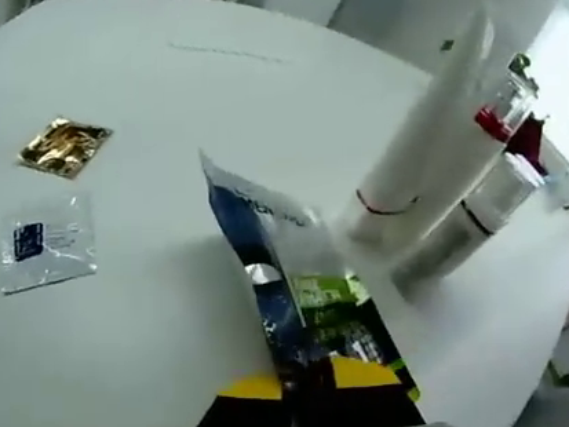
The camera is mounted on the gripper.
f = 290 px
Can you tell how far the spot at (401, 26) is from the camera?
[1] 53 cm
[2] 88 cm
[3] 145 cm
[4] 241 cm
[4] 241 cm
Which is at less depth: the spot at (492, 351) or the spot at (451, 132)?
[1] the spot at (451, 132)
[2] the spot at (492, 351)
[1] the spot at (451, 132)
Could you check if the spot at (150, 261) is closer to the camera than 6 cm?
[1] No
[2] Yes
[1] No
How far from the camera would you say the spot at (167, 272) is?
[1] 33 cm
[2] 15 cm
[3] 154 cm
[4] 71 cm
[2] 15 cm
Is the gap between the camera and the spot at (225, 281) smaller than 7 cm?
[1] No
[2] Yes
[1] No
How far is the spot at (504, 186) from where the picture was taken?
[1] 13 cm
[2] 7 cm
[1] 13 cm
Please give distance of the spot at (401, 26) from the spot at (150, 261).
[1] 326 cm
[2] 194 cm
[3] 548 cm
[1] 326 cm
